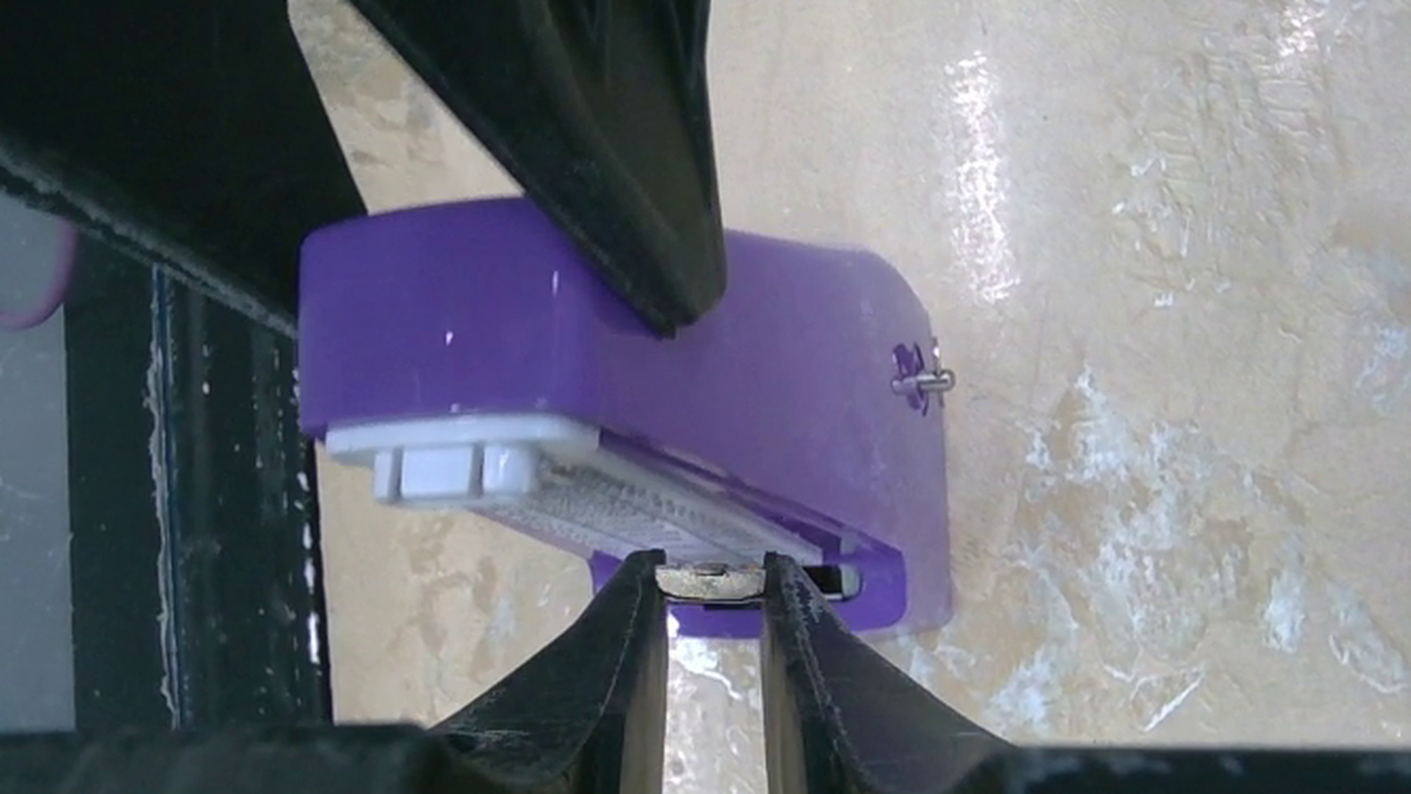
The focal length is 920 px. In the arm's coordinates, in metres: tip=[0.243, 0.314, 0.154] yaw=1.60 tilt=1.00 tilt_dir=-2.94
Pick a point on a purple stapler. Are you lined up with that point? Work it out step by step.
Purple stapler: pixel (728, 443)
Spot straight below the gripper: (837, 617)
Error right in the picture ≈ 0.008 m (as if seen from straight overhead; perspective puts the point's pixel left of the landing spot)
Error up in the picture ≈ 0.026 m
Picture right, in the arm's axes = (cos(yaw), sin(yaw)) = (cos(1.60), sin(1.60)) = (-0.029, 1.000)
Picture up, in the arm's axes = (-sin(yaw), cos(yaw)) = (-1.000, -0.029)
Move = error right * picture right + error up * picture up = 0.008 * (-0.029, 1.000) + 0.026 * (-1.000, -0.029) = (-0.026, 0.007) m
New position = tip + move = (0.243, 0.314) + (-0.026, 0.007) = (0.217, 0.321) m
Length of the move = sqrt((-0.026)^2 + 0.007^2) = 0.027 m
Lined up (within 0.02 m)? 0.027 >= 0.02, so no
